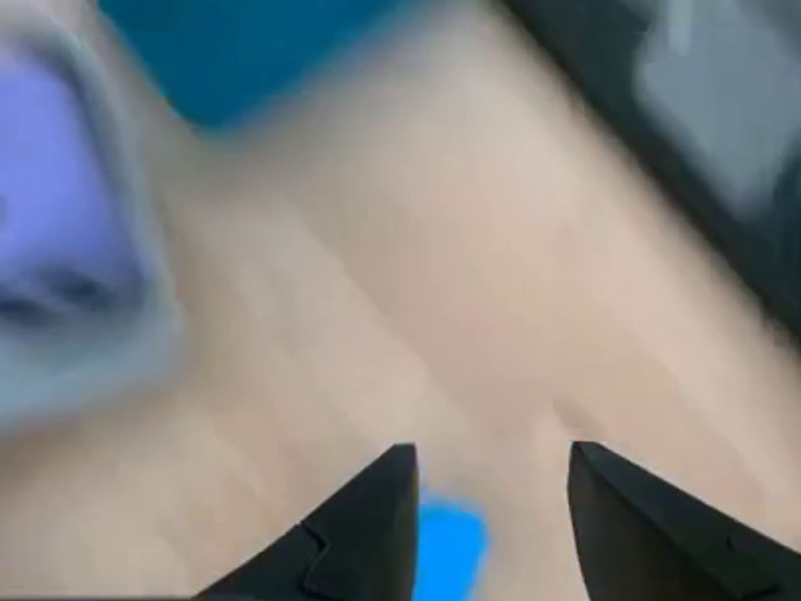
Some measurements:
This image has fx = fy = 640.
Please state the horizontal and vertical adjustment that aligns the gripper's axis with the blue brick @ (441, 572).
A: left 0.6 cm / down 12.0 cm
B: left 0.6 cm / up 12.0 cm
A: left 0.6 cm / down 12.0 cm
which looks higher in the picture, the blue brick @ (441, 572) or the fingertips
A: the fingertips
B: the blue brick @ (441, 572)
A: the fingertips
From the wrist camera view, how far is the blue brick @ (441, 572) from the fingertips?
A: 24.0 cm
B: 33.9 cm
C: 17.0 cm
C: 17.0 cm
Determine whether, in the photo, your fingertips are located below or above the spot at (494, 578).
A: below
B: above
B: above
